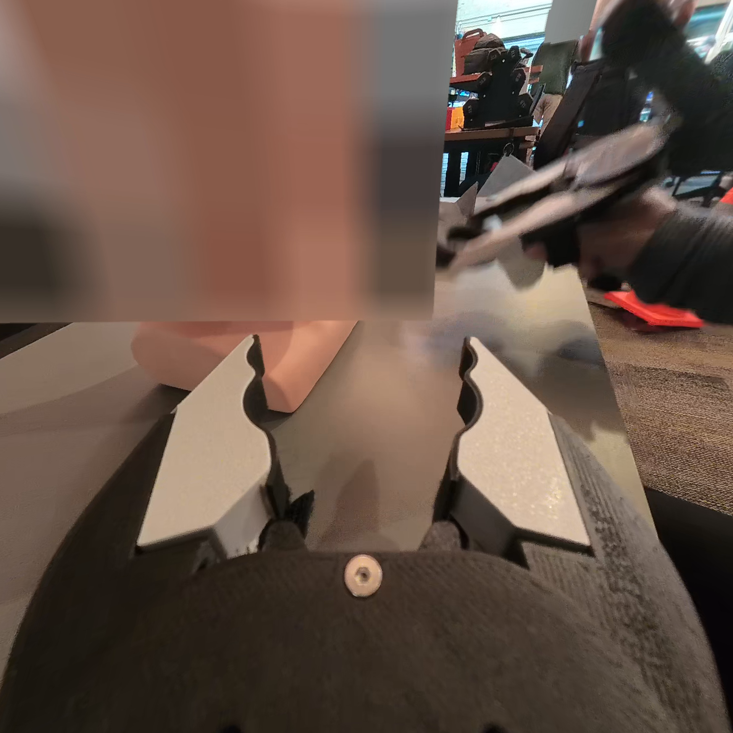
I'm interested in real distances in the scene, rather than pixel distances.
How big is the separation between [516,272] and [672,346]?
1.60 m

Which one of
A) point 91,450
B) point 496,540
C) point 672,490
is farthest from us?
point 672,490

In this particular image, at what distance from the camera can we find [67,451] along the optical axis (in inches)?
8.86

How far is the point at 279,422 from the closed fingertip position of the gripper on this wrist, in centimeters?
11.8

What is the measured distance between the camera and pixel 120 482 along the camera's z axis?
6.9cm

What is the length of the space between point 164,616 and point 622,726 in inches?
2.43

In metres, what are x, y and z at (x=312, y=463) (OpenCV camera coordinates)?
(-0.035, 0.063, 0.200)

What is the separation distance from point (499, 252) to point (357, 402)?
0.548 ft

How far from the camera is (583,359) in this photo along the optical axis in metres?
0.26

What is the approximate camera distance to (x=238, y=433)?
82 millimetres

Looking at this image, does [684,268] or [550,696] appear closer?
[550,696]

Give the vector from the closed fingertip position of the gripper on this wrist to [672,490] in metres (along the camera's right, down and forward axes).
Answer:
(0.844, 0.359, 0.698)

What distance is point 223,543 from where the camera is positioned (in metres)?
0.06

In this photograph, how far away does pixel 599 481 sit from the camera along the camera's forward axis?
70 mm

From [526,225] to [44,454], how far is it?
15.57 inches

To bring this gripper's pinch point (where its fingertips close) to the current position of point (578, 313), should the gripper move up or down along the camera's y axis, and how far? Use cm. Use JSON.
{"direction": "up", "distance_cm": 3.9}

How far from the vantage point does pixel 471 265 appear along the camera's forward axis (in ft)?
0.87

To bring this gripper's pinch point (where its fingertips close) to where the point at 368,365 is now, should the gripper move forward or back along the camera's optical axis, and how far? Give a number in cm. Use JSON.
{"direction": "forward", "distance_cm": 12.2}

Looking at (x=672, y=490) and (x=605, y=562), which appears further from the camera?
(x=672, y=490)

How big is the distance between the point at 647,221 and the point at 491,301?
139 millimetres

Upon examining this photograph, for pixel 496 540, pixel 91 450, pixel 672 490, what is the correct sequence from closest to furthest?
pixel 496 540 → pixel 91 450 → pixel 672 490

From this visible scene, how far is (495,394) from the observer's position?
0.10 m

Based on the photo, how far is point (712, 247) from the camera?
217 mm

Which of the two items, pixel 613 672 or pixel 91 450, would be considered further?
pixel 91 450

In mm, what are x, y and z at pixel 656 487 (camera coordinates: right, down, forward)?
(810, 337, 859)

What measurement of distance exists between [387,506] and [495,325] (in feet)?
0.70

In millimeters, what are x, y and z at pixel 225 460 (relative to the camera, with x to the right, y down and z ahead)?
(-34, 23, 74)
